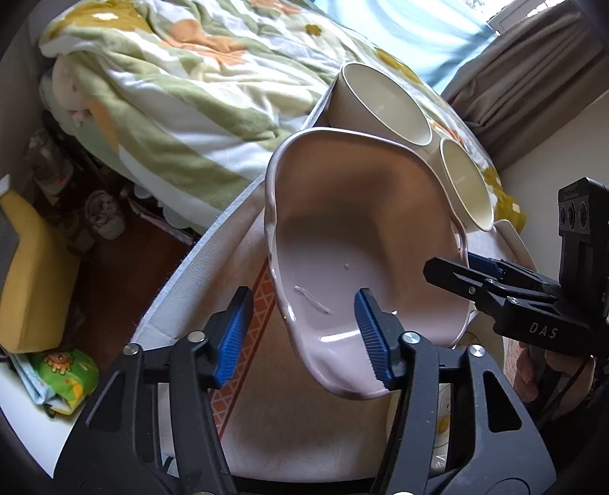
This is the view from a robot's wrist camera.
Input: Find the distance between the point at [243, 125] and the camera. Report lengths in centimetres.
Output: ~39.2 cm
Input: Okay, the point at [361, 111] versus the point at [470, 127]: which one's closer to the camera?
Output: the point at [361, 111]
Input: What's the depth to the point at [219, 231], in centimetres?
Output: ~11.8 cm
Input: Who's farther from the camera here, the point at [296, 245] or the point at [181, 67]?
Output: the point at [181, 67]
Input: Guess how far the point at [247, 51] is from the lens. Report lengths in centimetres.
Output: ~50.2 cm
